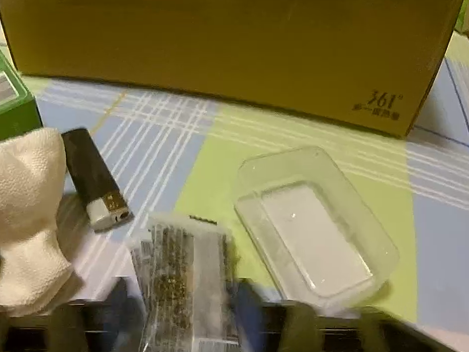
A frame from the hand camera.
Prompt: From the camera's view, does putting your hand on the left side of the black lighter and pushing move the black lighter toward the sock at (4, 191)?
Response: no

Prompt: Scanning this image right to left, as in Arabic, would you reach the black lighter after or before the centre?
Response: after

